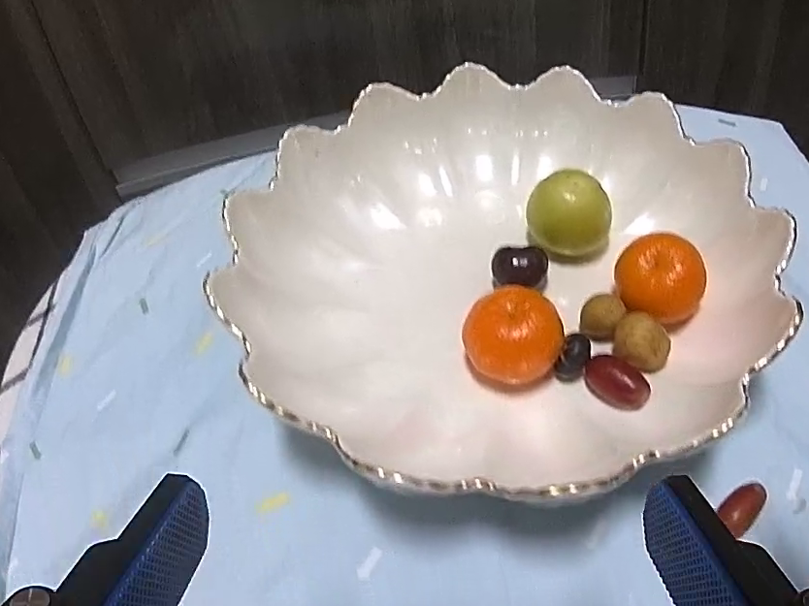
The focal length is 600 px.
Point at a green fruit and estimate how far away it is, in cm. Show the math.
Position in the image: (569, 204)
Edge pixels: (568, 169), (568, 258)
Size in pixels = 258 − 169 = 89 px
True size ≈ 4.9 cm
Depth = focal length × true size / size in pixels = 600 × 4.9 / 89 = 33.0 cm
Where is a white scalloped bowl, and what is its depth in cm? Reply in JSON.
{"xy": [348, 287], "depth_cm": 33.2}
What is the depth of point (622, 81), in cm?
58.1
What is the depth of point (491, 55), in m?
0.548
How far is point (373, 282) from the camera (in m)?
0.337
